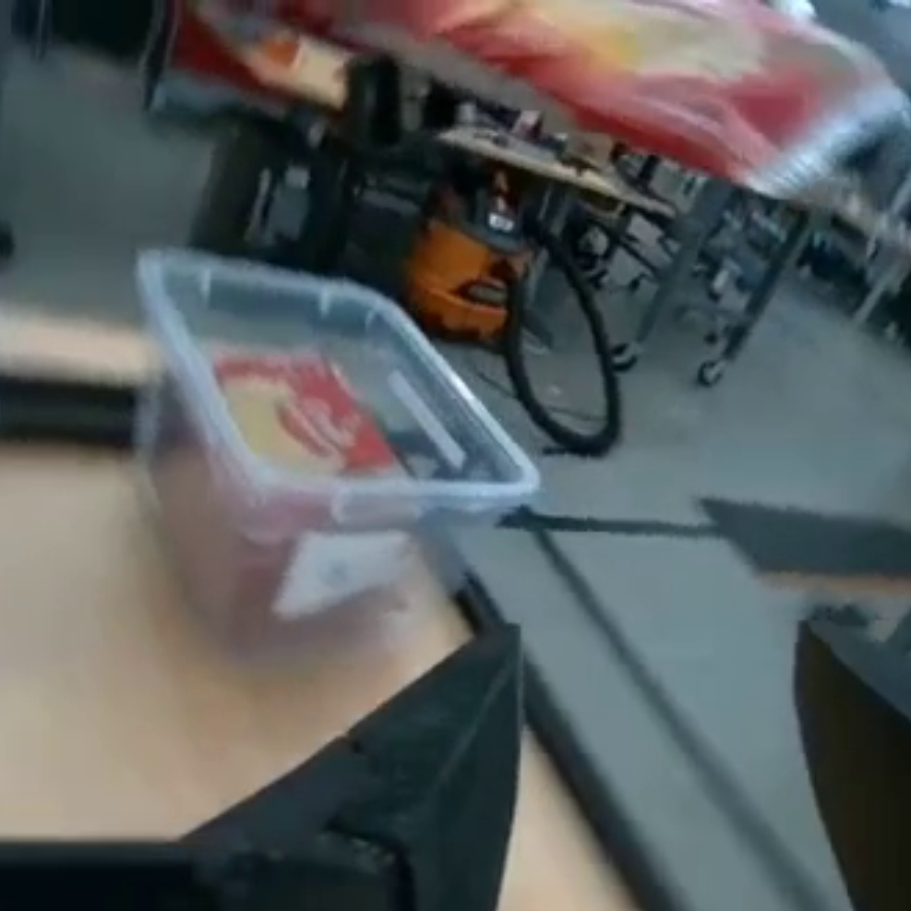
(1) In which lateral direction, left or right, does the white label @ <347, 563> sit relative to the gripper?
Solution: Left.
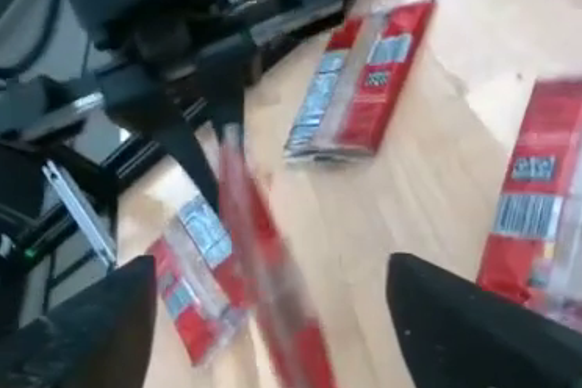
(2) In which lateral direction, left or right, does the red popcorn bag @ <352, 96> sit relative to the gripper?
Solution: Right.
